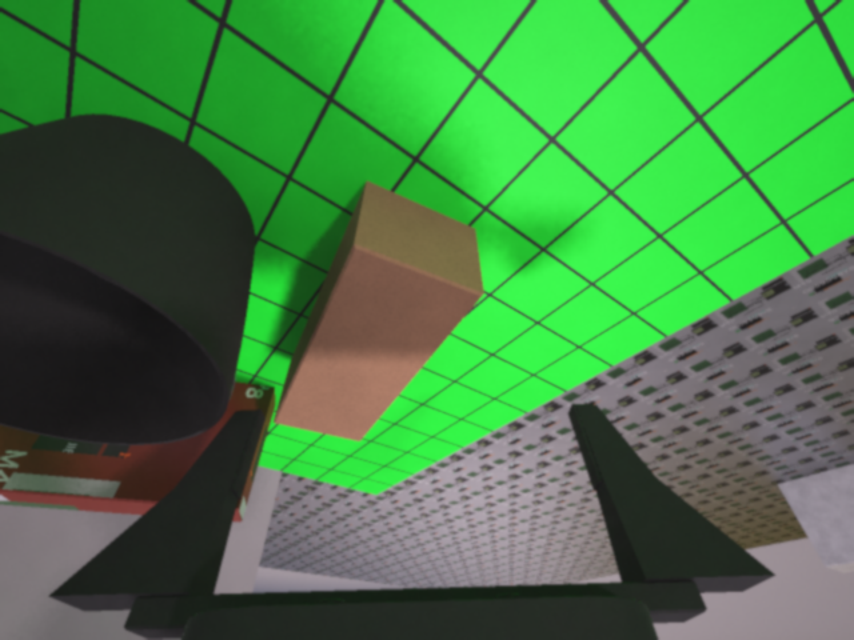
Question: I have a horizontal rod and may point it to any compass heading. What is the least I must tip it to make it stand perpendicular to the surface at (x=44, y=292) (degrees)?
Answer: about 11°

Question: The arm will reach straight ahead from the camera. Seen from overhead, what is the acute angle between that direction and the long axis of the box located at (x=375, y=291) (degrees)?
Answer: about 27°

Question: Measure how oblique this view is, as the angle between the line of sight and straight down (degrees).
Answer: about 48°

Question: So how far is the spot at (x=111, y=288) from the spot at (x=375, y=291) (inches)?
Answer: about 4 inches

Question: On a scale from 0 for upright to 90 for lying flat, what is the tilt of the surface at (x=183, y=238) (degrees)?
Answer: about 9°

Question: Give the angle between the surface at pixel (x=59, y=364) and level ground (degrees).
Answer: about 81°

